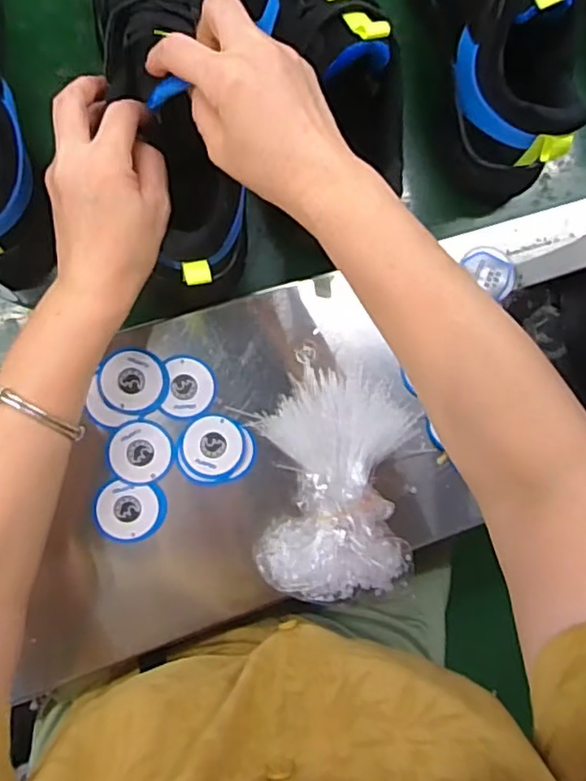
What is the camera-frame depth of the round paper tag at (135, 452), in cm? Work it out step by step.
Opposite edges: (106, 452), (172, 452)
Real size parallel to the image plane ≈ 4.9 cm
Size in the image = 172 - 106 = 66 px
Focal length ≈ 610 px
Depth = focal length × real size / size in the image = 610 × 4.9 / 66 = 45.3 cm
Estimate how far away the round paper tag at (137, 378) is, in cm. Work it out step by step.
Opposite edges: (97, 381), (168, 381)
Real size parallel to the image plane ≈ 5.3 cm
Size in the image = 168 - 97 = 71 px
Depth = focal length × real size / size in the image = 610 × 5.3 / 71 = 45.5 cm
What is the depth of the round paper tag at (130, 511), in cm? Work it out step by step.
Opposite edges: (93, 511), (167, 511)
Real size parallel to the image plane ≈ 5.4 cm
Size in the image = 167 - 93 = 74 px
Depth = focal length × real size / size in the image = 610 × 5.4 / 74 = 44.5 cm
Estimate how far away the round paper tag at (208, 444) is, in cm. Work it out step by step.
Opposite edges: (178, 452), (247, 452)
Real size parallel to the image plane ≈ 5.2 cm
Size in the image = 247 - 178 = 69 px
Depth = focal length × real size / size in the image = 610 × 5.2 / 69 = 46.0 cm
